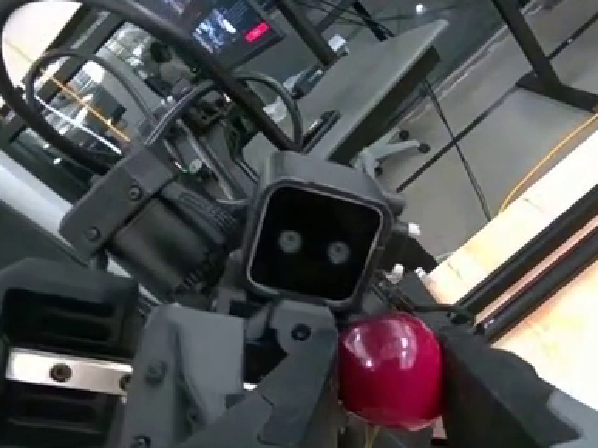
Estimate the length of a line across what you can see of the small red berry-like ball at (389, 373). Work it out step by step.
Physical size ≈ 2.2 cm
Endpoints: (388, 426), (392, 313)
Size in pixels = sqrt((392 - 388)^2 + (426 - 313)^2) = 113 px
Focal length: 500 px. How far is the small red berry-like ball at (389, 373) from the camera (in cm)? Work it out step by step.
Depth = focal length * physical size / size in pixels = 500 * 2.2 / 113 = 9.7 cm
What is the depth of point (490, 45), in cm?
342.6
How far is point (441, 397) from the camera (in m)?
0.096
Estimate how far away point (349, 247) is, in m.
0.175
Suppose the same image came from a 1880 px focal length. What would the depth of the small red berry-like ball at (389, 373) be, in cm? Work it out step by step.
Depth = focal length * physical size / size in pixels = 1880 * 2.2 / 113 = 36.6 cm
